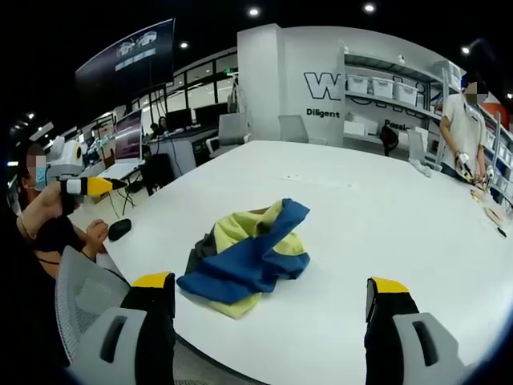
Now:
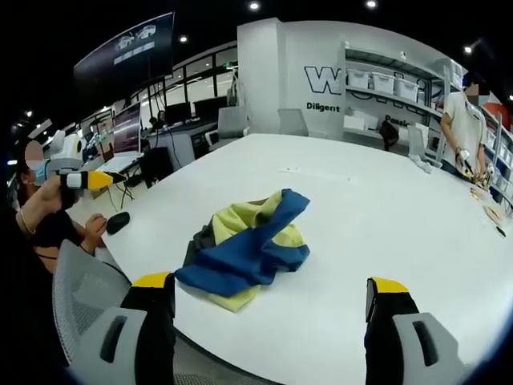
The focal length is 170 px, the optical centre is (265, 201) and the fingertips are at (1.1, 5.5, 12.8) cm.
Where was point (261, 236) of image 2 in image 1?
[262, 245]
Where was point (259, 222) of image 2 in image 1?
[260, 232]
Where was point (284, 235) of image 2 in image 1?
[285, 244]
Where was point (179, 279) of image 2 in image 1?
[182, 287]
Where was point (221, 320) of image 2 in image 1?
[223, 326]
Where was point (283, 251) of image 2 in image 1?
[284, 259]
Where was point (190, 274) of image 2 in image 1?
[192, 282]
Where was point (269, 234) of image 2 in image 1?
[270, 243]
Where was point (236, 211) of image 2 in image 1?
[237, 220]
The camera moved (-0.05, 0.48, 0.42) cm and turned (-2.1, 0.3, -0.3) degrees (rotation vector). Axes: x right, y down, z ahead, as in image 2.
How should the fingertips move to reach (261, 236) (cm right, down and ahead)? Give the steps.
Match in image 1: (262, 245)
Lens distortion: small
With the camera's turn undone = (262, 245) rotated by (2.1, -0.3, 0.3) degrees = (261, 238)
Shift in y = 238 - 236 = 2 px, too small to triangulate
Estimated depth ≈ 23.5 cm
Right of the camera = (x - centre x) * depth / focal length = (261 - 265) * 23.5 / 170 = -0.6 cm
Down from the camera = (y - centre y) * depth / focal length = (236 - 201) * 23.5 / 170 = 4.8 cm
Offset = (right, down, depth) - fingertips = (-0.6, 4.8, 23.5) - (1.1, 5.5, 12.8) = (-1.7, -0.7, 10.7) cm
If I closed now, would that point be between the fingertips? no
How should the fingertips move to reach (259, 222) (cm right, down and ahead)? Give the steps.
Match in image 1: (260, 232)
Lens distortion: small
With the camera's turn undone = (260, 232) rotated by (2.1, -0.3, 0.3) degrees = (259, 226)
Shift in y = 226 - 222 = 4 px, too small to triangulate
Estimated depth ≈ 27.7 cm
Right of the camera = (x - centre x) * depth / focal length = (259 - 265) * 27.7 / 170 = -1.0 cm
Down from the camera = (y - centre y) * depth / focal length = (222 - 201) * 27.7 / 170 = 3.4 cm
Offset = (right, down, depth) - fingertips = (-1.0, 3.4, 27.7) - (1.1, 5.5, 12.8) = (-2.1, -2.1, 14.9) cm
If I closed now, would that point be between the fingertips? no
